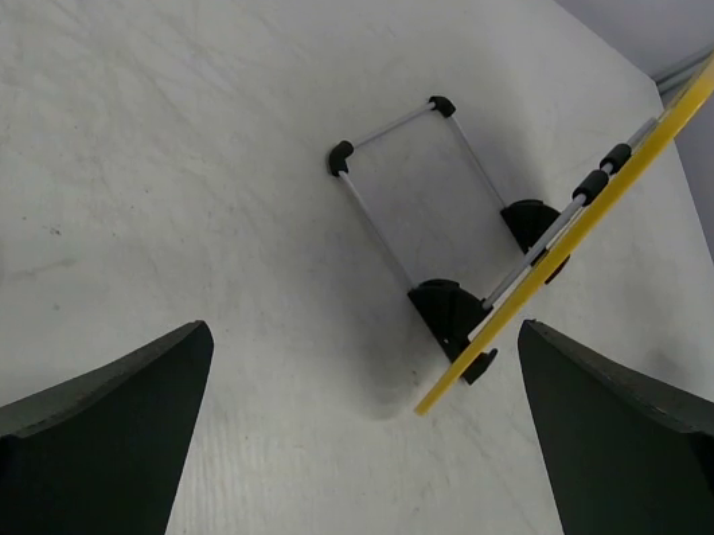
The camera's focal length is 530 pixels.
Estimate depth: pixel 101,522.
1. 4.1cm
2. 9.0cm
2.

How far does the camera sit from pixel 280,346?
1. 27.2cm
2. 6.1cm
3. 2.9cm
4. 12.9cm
1.

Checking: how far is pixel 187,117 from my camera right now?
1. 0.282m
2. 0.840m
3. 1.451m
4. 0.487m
1.

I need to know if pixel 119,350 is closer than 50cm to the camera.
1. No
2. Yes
2.

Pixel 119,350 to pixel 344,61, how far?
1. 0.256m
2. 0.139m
1.

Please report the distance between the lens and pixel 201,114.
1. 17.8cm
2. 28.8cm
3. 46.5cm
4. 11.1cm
2.

